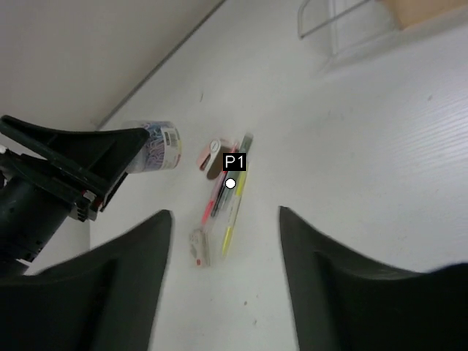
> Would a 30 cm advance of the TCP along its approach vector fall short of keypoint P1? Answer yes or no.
no
